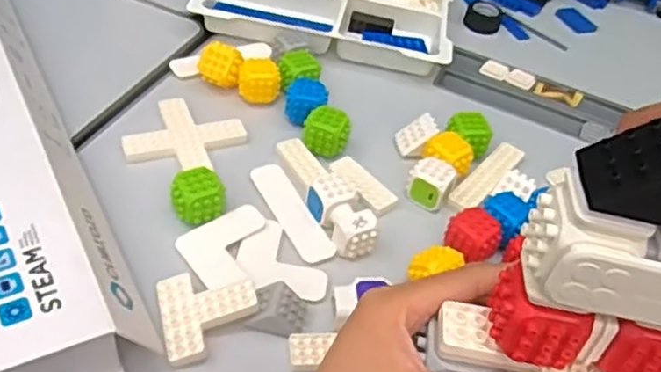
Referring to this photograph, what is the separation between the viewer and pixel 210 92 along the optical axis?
0.643 metres

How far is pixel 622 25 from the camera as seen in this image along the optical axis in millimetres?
867

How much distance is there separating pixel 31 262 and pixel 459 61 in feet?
1.631

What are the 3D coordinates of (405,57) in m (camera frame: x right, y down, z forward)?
(0.076, -0.129, 0.686)

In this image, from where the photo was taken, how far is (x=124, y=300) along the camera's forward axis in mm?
422

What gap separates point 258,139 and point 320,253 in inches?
5.38

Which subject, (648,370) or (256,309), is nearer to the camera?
(648,370)

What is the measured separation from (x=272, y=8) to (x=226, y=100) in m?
0.184

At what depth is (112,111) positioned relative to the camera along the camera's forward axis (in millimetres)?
602

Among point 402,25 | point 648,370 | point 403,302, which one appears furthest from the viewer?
point 402,25

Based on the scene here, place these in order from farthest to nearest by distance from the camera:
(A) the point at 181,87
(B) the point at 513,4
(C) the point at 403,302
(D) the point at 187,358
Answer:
(B) the point at 513,4 → (A) the point at 181,87 → (D) the point at 187,358 → (C) the point at 403,302

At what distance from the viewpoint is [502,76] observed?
0.734 meters

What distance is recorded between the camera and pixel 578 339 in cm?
25.9

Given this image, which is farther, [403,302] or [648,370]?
[403,302]

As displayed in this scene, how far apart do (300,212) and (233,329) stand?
0.405ft

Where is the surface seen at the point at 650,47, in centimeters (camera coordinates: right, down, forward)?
(39.0, -16.8, 83.3)

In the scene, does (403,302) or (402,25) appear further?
(402,25)

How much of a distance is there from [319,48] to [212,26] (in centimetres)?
11.3

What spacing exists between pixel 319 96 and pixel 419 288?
344 millimetres

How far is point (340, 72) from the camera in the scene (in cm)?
70.1

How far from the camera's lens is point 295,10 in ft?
2.518

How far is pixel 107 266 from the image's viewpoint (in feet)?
1.428

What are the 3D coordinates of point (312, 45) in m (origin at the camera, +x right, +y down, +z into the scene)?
(-0.018, -0.142, 0.690)
